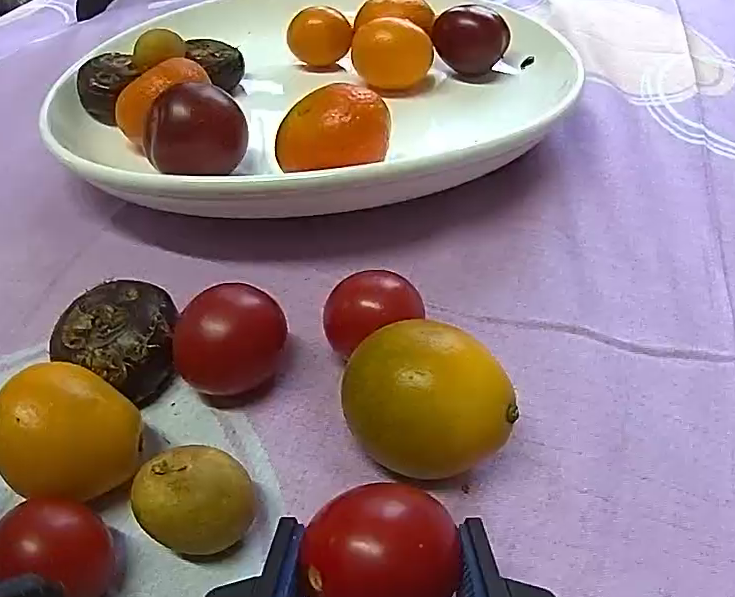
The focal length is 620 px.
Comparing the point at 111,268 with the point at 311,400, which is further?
the point at 111,268

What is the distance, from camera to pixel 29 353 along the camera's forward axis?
0.188 meters

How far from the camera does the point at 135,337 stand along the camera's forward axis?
0.543 feet

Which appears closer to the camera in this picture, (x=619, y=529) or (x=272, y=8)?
(x=619, y=529)

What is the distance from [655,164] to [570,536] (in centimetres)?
18.5

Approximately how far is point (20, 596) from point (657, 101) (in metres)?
0.337

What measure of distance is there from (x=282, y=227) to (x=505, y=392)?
0.119 m

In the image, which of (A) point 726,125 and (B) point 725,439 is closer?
(B) point 725,439

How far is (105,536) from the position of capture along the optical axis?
126 mm

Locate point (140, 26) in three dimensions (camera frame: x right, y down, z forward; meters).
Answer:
(-0.135, -0.167, 0.328)

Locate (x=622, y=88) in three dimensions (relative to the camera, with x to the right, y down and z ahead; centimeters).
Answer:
(13.6, -11.8, 30.3)

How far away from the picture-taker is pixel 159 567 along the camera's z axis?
134mm

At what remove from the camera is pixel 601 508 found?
140 mm

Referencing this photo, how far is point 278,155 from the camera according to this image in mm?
217

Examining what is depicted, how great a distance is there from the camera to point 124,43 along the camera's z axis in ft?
1.044

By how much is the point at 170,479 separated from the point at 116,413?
26 mm

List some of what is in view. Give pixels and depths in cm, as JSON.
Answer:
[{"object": "red cherry tomato", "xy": [379, 557], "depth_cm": 9.7}]

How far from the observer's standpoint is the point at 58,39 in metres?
0.428
